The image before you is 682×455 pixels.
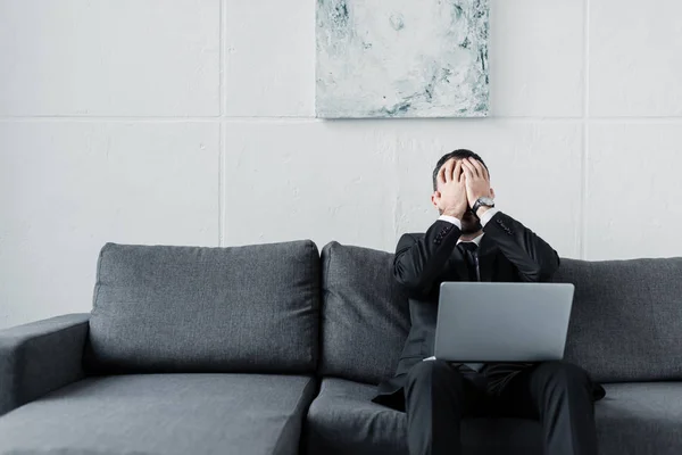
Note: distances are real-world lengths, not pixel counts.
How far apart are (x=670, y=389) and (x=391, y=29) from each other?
1.77 m

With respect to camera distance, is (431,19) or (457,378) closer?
(457,378)

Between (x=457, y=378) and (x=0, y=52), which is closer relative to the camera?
(x=457, y=378)

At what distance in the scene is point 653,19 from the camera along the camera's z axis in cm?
328

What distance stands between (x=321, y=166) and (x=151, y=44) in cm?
90

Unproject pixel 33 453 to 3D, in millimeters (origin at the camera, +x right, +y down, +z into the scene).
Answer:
(-743, 545, 1862)

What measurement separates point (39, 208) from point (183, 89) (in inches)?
32.1

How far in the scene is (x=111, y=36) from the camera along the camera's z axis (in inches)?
131

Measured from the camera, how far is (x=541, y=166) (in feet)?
10.8

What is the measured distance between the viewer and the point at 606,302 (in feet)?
9.15

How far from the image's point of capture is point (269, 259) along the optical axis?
112 inches

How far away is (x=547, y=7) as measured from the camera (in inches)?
130

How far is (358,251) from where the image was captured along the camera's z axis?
288 centimetres

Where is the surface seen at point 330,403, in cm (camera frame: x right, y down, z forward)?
(-3, 53, 232)

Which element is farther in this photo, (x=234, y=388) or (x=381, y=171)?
(x=381, y=171)

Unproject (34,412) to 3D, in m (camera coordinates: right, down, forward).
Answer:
(-0.87, 0.52, 2.19)

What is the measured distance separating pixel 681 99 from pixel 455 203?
53.7 inches

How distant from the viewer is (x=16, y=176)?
11.0 feet

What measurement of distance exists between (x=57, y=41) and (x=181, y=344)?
5.03ft

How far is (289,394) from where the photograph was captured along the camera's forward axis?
241 cm

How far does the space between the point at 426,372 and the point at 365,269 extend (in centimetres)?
76
